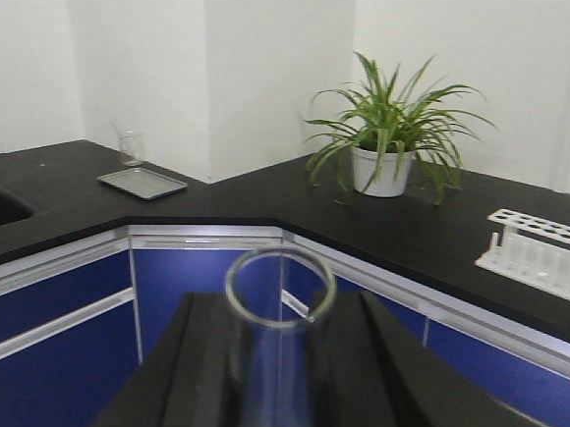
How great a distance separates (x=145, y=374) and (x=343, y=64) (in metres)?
1.72

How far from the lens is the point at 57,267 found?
1.09 metres

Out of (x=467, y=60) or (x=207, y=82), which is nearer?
(x=207, y=82)

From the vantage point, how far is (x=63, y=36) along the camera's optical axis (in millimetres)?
1634

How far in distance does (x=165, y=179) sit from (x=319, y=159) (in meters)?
0.53

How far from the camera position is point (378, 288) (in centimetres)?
105.2

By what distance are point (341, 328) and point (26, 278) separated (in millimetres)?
1102

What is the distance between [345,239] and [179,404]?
100.2 centimetres

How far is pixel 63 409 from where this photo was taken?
119.4 cm

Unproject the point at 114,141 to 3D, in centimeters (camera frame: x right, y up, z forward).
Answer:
(-58.5, 24.6, 165.5)

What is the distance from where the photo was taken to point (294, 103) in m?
1.55

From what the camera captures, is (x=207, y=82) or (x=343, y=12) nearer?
(x=207, y=82)

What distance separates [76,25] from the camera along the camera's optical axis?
160.6 centimetres

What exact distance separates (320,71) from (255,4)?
0.37m

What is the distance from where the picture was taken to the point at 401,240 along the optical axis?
1072 millimetres

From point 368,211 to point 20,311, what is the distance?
0.82m

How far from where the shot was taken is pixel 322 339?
0.310 ft

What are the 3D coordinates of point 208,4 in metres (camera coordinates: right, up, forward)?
(-0.190, 0.524, 1.201)

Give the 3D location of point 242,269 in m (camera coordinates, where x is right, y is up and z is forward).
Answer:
(-0.009, -0.011, 0.098)

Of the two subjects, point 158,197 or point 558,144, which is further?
point 558,144

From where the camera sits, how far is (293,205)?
48.79 inches

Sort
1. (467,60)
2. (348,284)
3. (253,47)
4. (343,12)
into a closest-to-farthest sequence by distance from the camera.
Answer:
(348,284) → (253,47) → (467,60) → (343,12)

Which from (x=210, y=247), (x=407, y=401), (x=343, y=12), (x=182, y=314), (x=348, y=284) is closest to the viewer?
(x=407, y=401)
